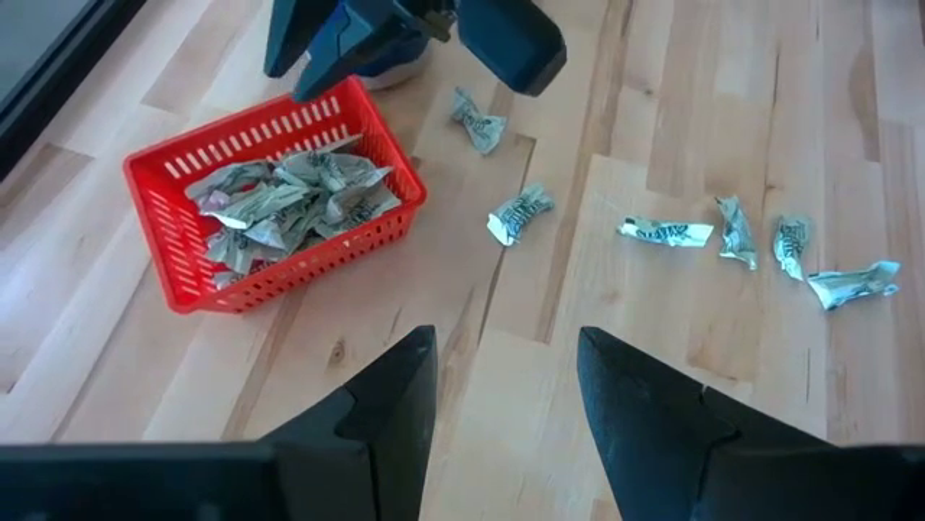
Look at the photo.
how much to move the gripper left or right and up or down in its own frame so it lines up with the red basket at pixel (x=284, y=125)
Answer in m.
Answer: 0.133 m left / 0.037 m up
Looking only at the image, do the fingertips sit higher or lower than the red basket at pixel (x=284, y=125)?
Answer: lower
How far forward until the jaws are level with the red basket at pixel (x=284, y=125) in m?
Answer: 0.229 m
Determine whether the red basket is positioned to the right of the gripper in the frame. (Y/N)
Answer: N
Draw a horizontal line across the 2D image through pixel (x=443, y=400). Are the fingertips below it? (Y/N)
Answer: N
